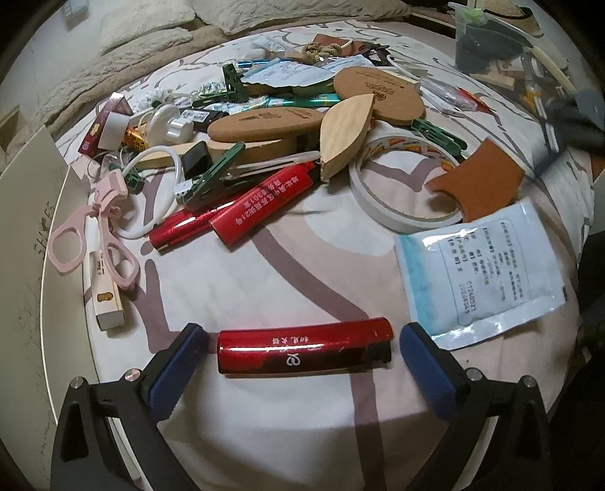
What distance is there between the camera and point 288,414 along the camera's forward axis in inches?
3.42

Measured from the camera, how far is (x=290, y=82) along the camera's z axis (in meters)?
0.18

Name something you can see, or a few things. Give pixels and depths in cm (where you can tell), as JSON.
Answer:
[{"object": "red lighter", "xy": [302, 349], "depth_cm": 9.4}, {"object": "clear plastic container", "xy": [503, 41]}]

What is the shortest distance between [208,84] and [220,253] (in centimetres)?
24.9

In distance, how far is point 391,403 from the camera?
84mm

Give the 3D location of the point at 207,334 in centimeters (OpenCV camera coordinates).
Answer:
(-4.7, 3.8, 10.7)

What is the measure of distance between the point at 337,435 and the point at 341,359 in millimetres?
37

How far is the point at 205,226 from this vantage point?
13.7 cm

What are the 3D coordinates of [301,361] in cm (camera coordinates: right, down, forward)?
(0.1, 4.4, 9.3)

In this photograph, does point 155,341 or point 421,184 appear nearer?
point 155,341

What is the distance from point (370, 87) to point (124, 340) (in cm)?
29.1

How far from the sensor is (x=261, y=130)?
5.18 inches

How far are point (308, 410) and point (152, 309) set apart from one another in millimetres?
103

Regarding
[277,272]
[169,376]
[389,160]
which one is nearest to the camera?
[169,376]

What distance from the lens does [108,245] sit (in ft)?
0.40

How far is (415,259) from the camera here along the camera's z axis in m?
0.11

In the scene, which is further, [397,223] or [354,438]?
[397,223]

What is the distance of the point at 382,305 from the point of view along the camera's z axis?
10.9 cm
